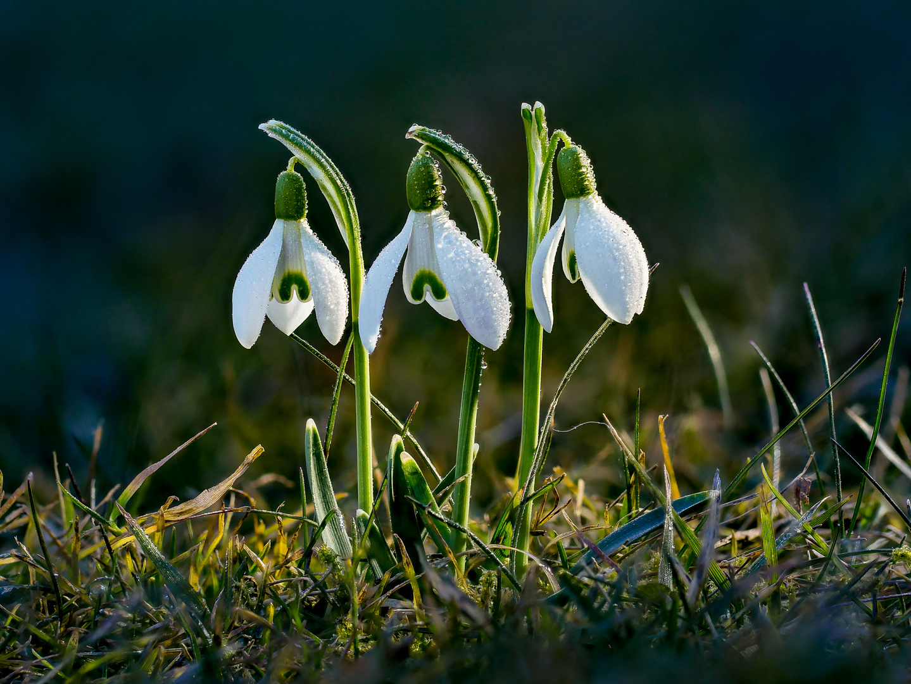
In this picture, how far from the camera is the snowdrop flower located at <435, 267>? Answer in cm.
17.5 centimetres
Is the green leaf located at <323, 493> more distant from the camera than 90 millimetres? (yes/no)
yes
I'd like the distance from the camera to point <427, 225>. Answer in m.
0.174 metres
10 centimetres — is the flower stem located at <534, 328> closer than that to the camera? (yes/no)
no
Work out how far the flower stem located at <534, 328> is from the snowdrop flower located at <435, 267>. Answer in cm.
2.1 centimetres
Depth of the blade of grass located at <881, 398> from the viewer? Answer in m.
0.176 metres
